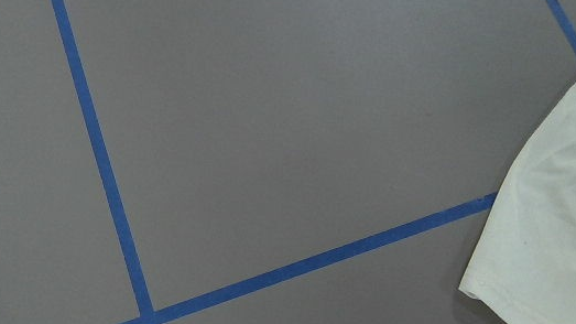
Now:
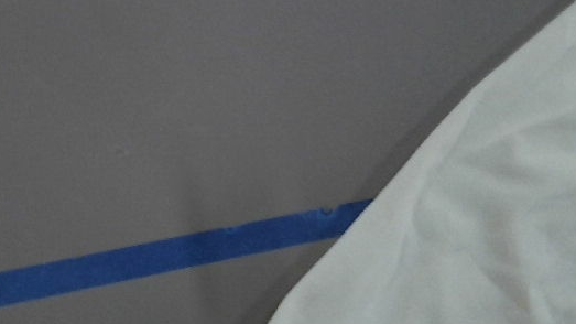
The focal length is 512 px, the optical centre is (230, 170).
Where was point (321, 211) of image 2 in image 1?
[477, 199]
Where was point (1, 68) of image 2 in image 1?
[339, 163]
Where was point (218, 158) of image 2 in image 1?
[429, 184]
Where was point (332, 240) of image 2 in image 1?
[484, 211]
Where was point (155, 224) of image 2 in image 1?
[411, 214]
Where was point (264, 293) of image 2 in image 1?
[462, 236]
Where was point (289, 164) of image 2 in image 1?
[459, 182]
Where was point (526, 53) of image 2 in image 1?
[548, 120]
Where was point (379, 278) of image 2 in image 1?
[509, 222]
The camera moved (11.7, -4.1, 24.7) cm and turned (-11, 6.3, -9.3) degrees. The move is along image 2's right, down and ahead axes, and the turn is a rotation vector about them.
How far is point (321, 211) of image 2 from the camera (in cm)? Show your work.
In image 1: (477, 199)
Lens distortion: small
With the camera's turn undone = (477, 199) rotated by (11, -6.3, 9.3) degrees = (411, 135)
Parallax in x = 411 - 321 = 90 px
Pixels from centre = 411 - 230 = 181 px
Depth = (focal length * move right - pixels from centre * move ahead) / parallax = (512 * 11.7 - 181 * 24.7) / 90 = (5990.4 - 4470.7) / 90 = 1519.7 / 90 = 16.9 cm
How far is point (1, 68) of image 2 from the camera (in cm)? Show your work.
In image 1: (339, 163)
Lens distortion: small
With the camera's turn undone = (339, 163) rotated by (11, -6.3, 9.3) degrees = (290, 78)
Parallax in x = 290 - 1 = 289 px
Pixels from centre = 290 - 230 = 60 px
Depth = (focal length * move right - pixels from centre * move ahead) / parallax = (512 * 11.7 - 60 * 24.7) / 289 = (5990.4 - 1482) / 289 = 4508.4 / 289 = 15.6 cm
